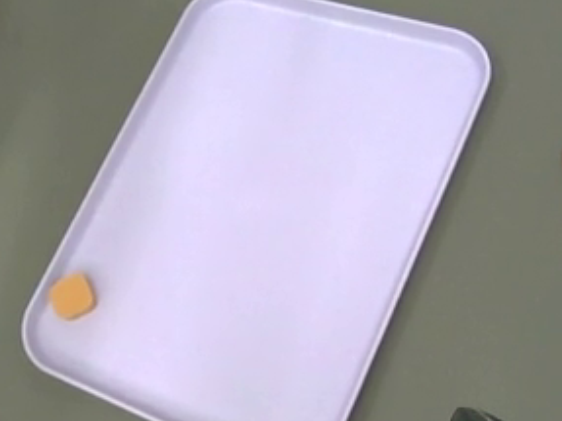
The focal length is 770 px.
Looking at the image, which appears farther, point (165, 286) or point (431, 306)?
point (165, 286)

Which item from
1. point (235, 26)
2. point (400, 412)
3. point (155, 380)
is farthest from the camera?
point (235, 26)

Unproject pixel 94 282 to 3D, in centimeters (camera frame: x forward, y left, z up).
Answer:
(50.2, 12.3, -4.8)

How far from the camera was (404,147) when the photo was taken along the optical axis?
504 mm

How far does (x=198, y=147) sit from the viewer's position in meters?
0.533

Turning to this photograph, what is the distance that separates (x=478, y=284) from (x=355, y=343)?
8.0cm

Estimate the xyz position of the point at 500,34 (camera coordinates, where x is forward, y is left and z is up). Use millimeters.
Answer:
(530, -143, 113)

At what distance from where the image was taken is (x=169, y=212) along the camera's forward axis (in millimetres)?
515

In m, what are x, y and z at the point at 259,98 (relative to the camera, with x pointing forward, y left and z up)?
(0.541, 0.016, 0.075)

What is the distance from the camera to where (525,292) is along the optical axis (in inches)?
17.75

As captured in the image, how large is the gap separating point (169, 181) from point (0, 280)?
0.135 metres

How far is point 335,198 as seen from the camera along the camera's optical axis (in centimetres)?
49.7

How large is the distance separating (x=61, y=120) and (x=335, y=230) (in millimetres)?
225

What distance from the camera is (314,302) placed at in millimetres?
468

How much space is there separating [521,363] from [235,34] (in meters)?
0.302

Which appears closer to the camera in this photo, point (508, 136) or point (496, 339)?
point (496, 339)

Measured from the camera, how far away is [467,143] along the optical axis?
499 mm

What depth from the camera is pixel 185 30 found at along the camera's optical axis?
574 millimetres

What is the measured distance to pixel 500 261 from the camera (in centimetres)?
46.1

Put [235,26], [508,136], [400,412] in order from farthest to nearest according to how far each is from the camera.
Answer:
1. [235,26]
2. [508,136]
3. [400,412]

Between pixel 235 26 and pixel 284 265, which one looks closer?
pixel 284 265

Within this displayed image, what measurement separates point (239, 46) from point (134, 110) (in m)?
0.088

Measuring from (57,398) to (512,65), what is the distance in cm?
36.2
